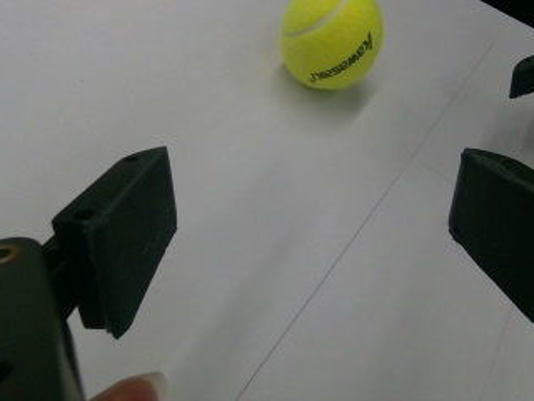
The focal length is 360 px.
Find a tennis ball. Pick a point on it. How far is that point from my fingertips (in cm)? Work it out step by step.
Where the fingertips would meet: at (306, 184), depth ~ 10.8 cm
Tennis ball: at (332, 29), depth ~ 20.9 cm
Forward = object depth - fingertip depth = 20.9 - 10.8 = 10.1 cm
Right of the fingertips ~ 2.0 cm
Down from the fingertips ~ -9.4 cm
Total distance = sqrt(forward**2 + right**2 + down**2) = sqrt(10.1**2 + 2.0**2 + (-9.4)**2) = 13.9 cm
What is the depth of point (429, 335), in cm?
18.5
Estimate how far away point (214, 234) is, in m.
0.189
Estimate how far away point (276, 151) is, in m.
0.224
